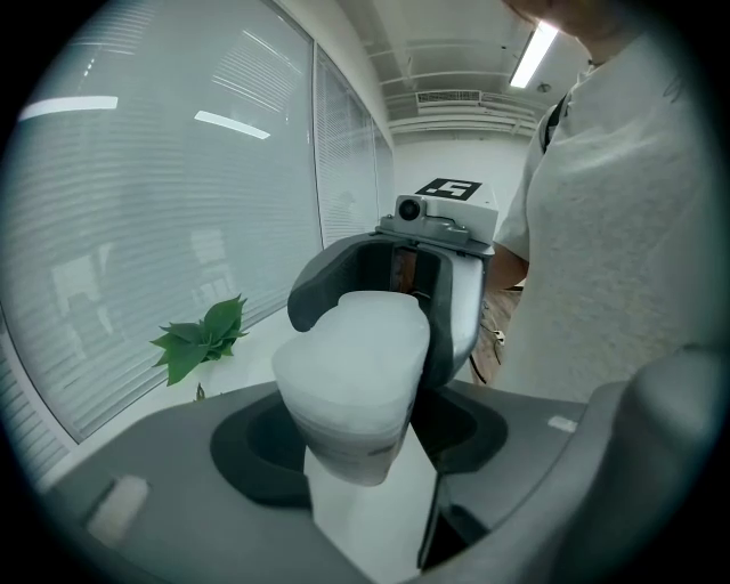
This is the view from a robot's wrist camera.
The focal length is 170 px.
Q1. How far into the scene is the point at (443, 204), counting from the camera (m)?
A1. ~0.124 meters

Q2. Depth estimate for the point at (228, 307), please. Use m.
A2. ~0.241 meters

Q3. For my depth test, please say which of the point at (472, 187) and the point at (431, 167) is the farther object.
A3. the point at (431, 167)

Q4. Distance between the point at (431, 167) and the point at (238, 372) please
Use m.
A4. ~3.269 meters

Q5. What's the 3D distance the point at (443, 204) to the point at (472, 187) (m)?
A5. ~0.059 meters

